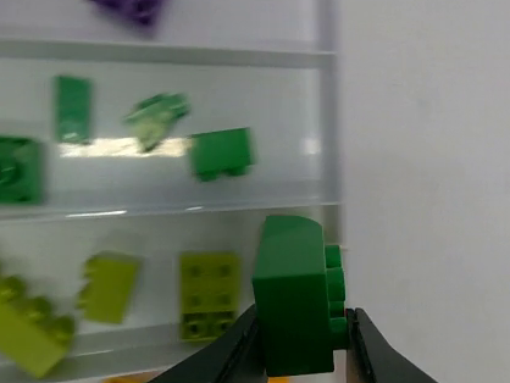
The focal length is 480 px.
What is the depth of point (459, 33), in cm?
31.6
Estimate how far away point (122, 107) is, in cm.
25.3
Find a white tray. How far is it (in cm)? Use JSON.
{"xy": [331, 109], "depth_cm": 29.3}
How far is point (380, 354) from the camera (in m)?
0.102
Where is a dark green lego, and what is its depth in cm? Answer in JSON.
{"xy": [294, 293], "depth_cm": 12.7}
